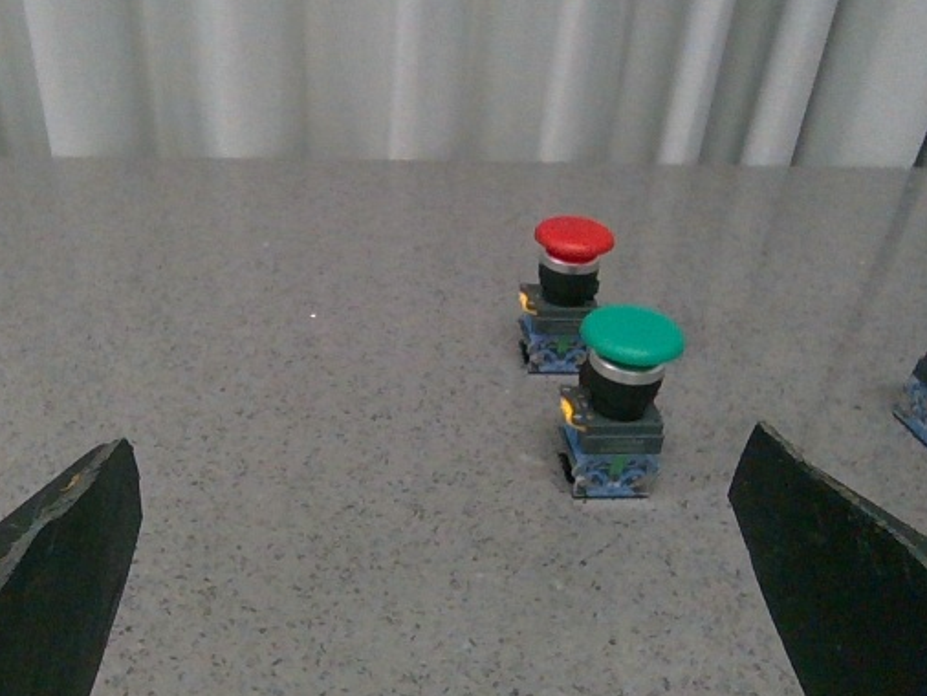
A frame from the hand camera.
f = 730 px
(1) Euclidean distance, fingertips → the red-capped switch @ x=572, y=239?
1) 0.269 metres
2) 0.083 metres
3) 0.483 metres
4) 0.150 metres
Solution: 1
